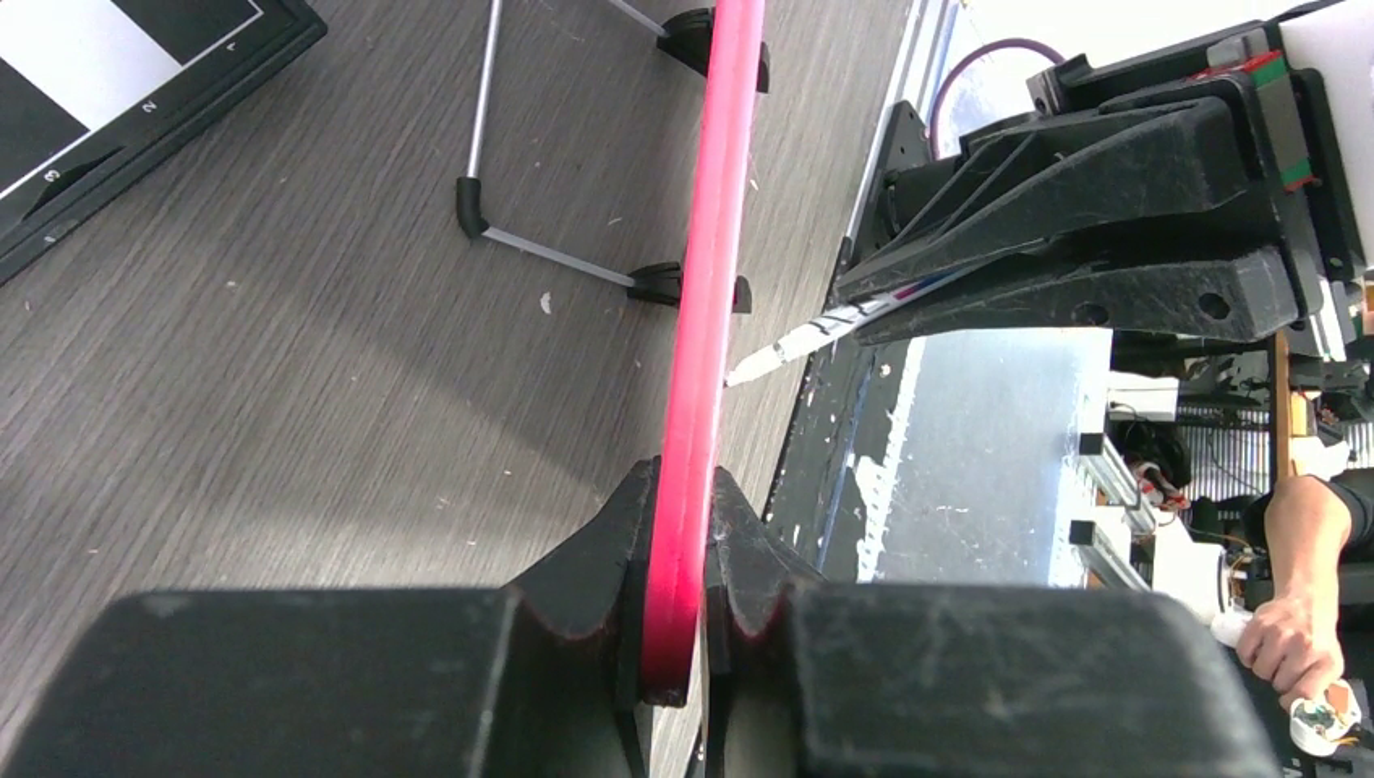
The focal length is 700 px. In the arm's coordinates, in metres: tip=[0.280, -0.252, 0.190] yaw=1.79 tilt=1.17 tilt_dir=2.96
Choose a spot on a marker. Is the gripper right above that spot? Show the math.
Marker: at (841, 320)
Where the gripper would land: (383, 485)
Offset right in the picture ≈ 0.101 m
Offset up in the picture ≈ 0.056 m
Picture right, in the arm's axes = (cos(yaw), sin(yaw)) = (cos(1.79), sin(1.79)) = (-0.217, 0.976)
Picture up, in the arm's axes = (-sin(yaw), cos(yaw)) = (-0.976, -0.217)
Move = offset right * picture right + offset up * picture up = 0.101 * (-0.217, 0.976) + 0.056 * (-0.976, -0.217) = (-0.077, 0.086) m
Target = tip + move = (0.280, -0.252) + (-0.077, 0.086) = (0.203, -0.166) m
Distance to move = sqrt((-0.077)^2 + 0.086^2) = 0.115 m
Lined up (within 0.02 m)? 0.115 >= 0.02, so no
